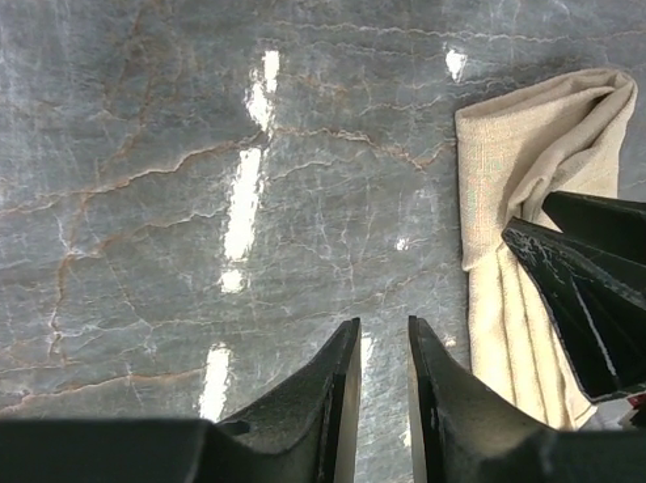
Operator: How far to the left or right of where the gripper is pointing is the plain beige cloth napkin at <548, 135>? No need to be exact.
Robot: 0.07 metres to the right
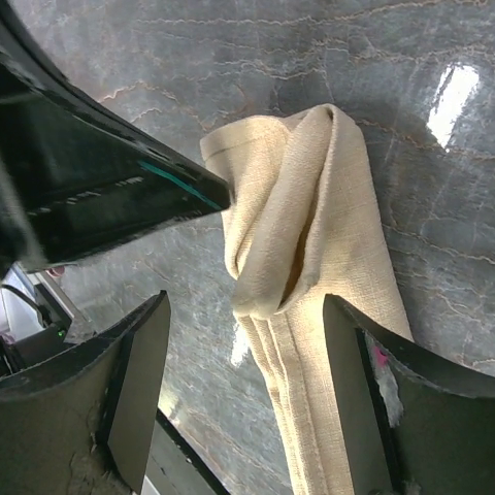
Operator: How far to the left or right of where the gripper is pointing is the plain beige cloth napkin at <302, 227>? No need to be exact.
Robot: 0.02 metres to the right
